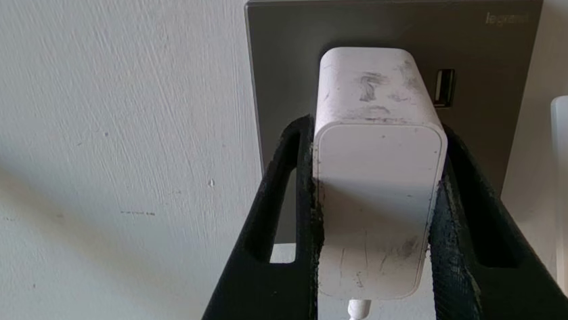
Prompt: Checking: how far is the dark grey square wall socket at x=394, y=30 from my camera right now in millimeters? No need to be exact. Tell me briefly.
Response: Somewhere near 126 mm.

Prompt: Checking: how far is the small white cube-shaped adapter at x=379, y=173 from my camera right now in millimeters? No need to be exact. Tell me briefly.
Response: Somewhere near 100 mm.

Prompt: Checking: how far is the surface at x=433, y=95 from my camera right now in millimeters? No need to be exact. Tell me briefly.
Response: Somewhere near 135 mm.

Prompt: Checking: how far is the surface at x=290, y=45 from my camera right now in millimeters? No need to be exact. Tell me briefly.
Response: Somewhere near 131 mm.

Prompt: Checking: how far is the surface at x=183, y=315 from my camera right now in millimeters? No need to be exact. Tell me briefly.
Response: Somewhere near 205 mm.

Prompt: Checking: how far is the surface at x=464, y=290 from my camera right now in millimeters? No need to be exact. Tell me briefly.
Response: Somewhere near 76 mm.

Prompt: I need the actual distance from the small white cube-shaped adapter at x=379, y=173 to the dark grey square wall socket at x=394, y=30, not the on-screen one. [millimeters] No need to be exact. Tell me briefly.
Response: Approximately 50 mm.

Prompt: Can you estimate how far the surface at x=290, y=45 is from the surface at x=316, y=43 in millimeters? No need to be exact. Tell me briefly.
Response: approx 8 mm

